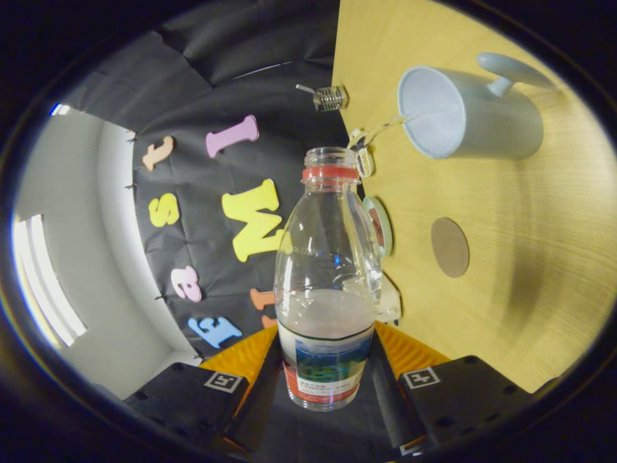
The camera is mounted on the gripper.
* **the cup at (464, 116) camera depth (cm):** 6.4
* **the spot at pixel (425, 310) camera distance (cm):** 38.7
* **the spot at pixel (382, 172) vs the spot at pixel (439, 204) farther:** spot at pixel (382, 172)
